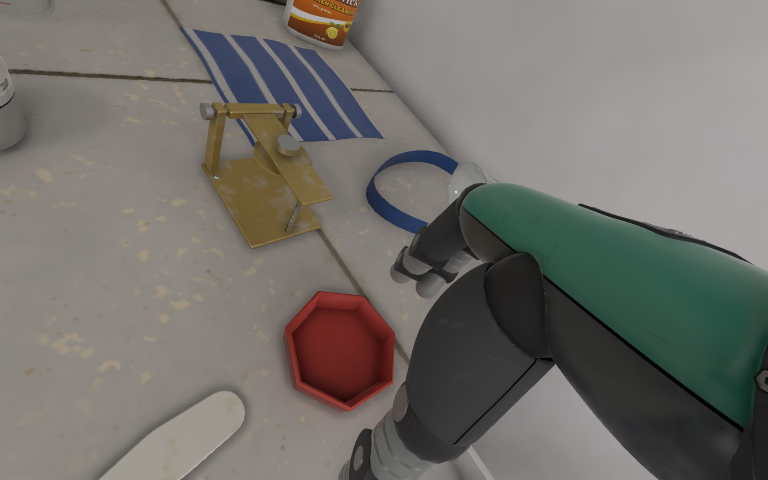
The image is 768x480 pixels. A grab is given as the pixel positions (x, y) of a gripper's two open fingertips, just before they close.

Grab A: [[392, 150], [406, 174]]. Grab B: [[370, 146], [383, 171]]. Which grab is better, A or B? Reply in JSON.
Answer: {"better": "A", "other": "off_balance"}

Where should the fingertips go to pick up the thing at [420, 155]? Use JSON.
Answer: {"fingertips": [[403, 150], [415, 174]]}

